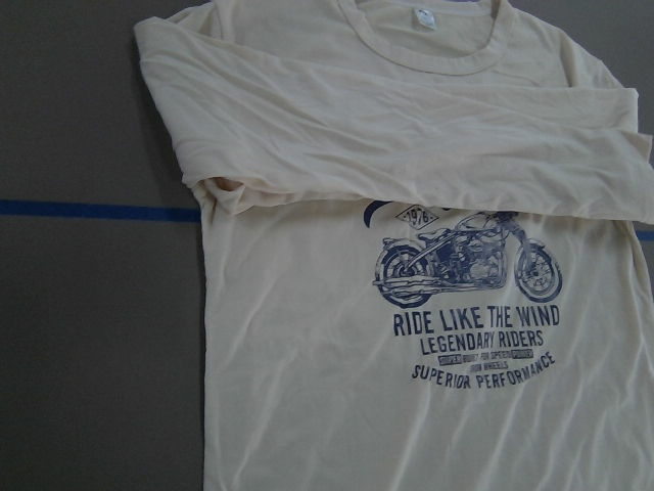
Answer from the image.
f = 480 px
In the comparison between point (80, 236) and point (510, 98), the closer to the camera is point (80, 236).
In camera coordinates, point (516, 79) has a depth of 460 mm.
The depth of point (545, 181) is 428 mm.
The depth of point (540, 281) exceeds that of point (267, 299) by 74 mm.
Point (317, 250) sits 350 mm from the camera.
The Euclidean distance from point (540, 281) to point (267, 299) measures 232 mm.
